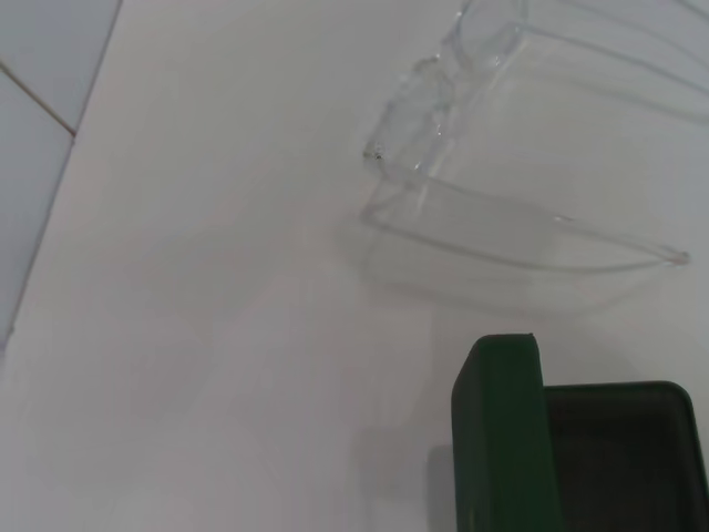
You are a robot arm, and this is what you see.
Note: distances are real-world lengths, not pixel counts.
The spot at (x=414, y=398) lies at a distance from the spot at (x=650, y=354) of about 10.3 cm.
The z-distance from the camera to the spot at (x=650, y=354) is 29.0 cm.
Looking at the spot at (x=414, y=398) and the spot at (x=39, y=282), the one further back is the spot at (x=39, y=282).
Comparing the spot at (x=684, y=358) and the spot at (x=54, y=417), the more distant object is the spot at (x=54, y=417).
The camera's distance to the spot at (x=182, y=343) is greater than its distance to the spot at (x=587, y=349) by 6.9 cm.
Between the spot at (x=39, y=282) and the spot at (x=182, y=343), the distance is 11.6 cm.
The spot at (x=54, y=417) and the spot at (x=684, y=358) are 31.6 cm apart.
